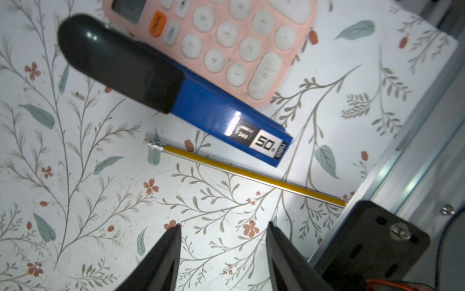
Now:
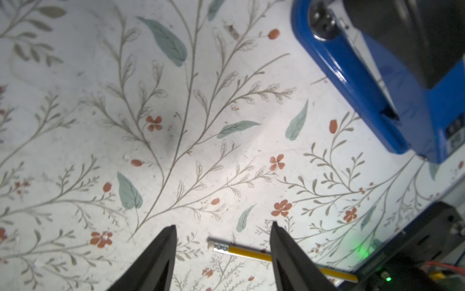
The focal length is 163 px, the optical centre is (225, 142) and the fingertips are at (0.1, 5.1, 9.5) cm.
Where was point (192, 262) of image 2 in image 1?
[110, 287]
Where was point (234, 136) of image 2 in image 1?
[106, 170]
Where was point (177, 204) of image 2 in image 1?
[82, 234]
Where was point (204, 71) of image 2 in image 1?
[69, 127]
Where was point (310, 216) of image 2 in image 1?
[205, 234]
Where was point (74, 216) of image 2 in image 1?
[13, 251]
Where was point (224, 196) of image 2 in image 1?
[117, 223]
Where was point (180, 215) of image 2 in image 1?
[86, 244]
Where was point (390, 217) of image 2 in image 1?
[302, 227]
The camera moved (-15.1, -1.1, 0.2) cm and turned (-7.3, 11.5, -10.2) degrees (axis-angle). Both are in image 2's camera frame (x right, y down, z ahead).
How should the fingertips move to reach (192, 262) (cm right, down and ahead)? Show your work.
Match in image 1: (110, 287)
Lens distortion: small
Corrected for the turn = (110, 287) rotated by (7.3, -11.5, 10.2) degrees = (42, 250)
Parallax in x = 42 - 192 = -150 px
Pixels from centre = 42 - 225 = -183 px
Depth = (focal length * move right - pixels from centre * move ahead) / parallax = (163 * (-15.1) - (-183) * 0.2) / (-150) = (-2461.3 - (-36.6)) / (-150) = -2424.7 / (-150) = 16.2 cm
Right of the camera: about -3.2 cm
Down from the camera: about 11.1 cm
Offset = (right, down, depth) - fingertips = (-3.2, 11.1, 16.2) - (0.1, 5.1, 9.5) = (-3.3, 6.0, 6.7) cm
Is that point where the fingertips would close? no
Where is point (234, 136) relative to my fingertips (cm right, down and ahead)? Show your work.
Match in image 1: (106, 170)
Lens distortion: small
Corrected for the turn = (106, 170) rotated by (7.3, -11.5, 10.2) degrees = (45, 124)
Parallax in x = 45 - 234 = -189 px
Pixels from centre = 45 - 225 = -180 px
Depth = (focal length * move right - pixels from centre * move ahead) / parallax = (163 * (-15.1) - (-180) * 0.2) / (-189) = (-2461.3 - (-36)) / (-189) = -2425.3 / (-189) = 12.8 cm
Right of the camera = (x - centre x) * depth / focal length = (234 - 225) * 12.8 / 163 = 0.7 cm
Down from the camera = (y - centre y) * depth / focal length = (136 - 142) * 12.8 / 163 = -0.5 cm
Offset = (right, down, depth) - fingertips = (0.7, -0.5, 12.8) - (0.1, 5.1, 9.5) = (0.6, -5.6, 3.3) cm
Is that point where the fingertips would close? no
